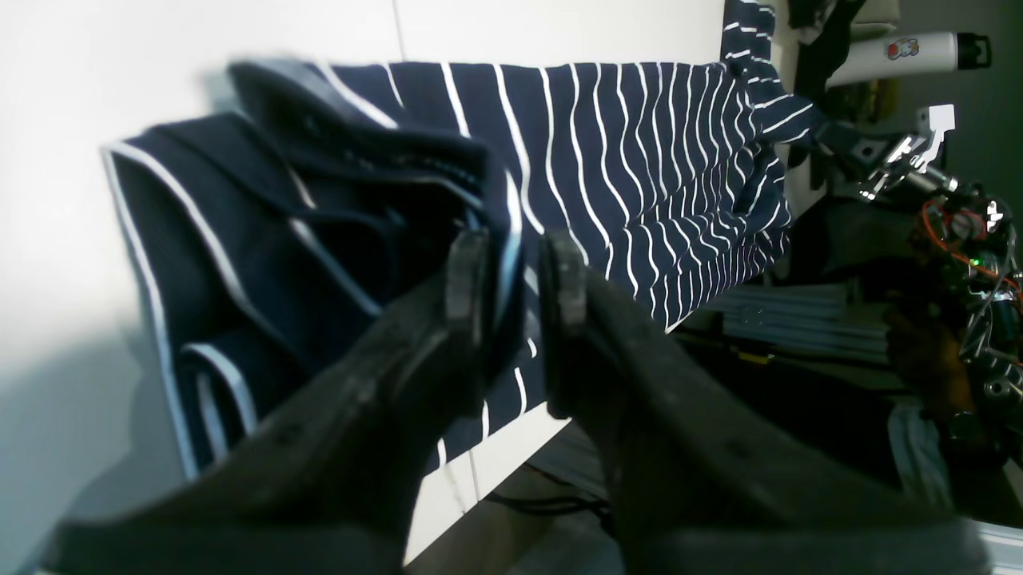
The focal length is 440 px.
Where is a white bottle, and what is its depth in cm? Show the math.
Pixel: (911, 54)
Opposite edges: (904, 35), (909, 74)
Apparent size = √((909 − 904)² + (74 − 35)²) = 39 px
Physical size ≈ 6.3 cm
Depth = focal length × physical size ÷ apparent size = 440 × 6.3 ÷ 39 = 71.1 cm
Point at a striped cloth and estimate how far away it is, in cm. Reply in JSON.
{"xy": [300, 200], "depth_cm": 12.1}
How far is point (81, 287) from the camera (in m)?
0.100
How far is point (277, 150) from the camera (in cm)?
11.8
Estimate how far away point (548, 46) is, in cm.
21.4
